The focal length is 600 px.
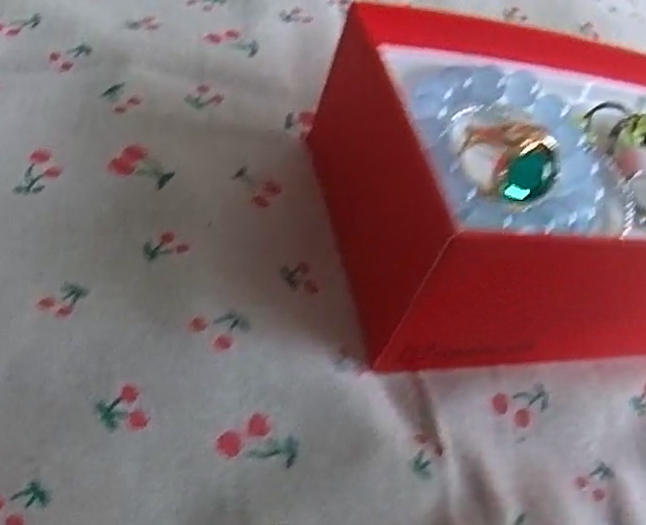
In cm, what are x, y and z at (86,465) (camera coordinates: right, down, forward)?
(-5.4, 4.5, 15.2)

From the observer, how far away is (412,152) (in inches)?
6.68

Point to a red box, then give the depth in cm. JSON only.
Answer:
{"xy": [606, 301], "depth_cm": 18.5}

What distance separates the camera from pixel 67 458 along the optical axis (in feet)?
0.498

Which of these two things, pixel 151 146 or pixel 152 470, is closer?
pixel 152 470

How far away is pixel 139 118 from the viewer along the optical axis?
8.56 inches

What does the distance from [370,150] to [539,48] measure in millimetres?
83

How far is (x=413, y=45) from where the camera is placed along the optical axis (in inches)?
8.64

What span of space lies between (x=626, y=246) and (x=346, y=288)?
8.0 cm

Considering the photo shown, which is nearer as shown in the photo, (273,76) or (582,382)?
(582,382)

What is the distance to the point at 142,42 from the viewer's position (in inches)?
9.57

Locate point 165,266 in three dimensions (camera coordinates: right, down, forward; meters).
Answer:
(-0.042, 0.001, 0.188)

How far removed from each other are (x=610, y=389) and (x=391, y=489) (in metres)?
0.082

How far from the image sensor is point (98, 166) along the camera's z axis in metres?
0.202

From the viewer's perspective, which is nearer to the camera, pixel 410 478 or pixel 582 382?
pixel 410 478

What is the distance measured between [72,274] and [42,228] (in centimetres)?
1.8

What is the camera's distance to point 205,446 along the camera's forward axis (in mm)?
163

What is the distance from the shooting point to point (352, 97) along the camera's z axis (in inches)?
8.02
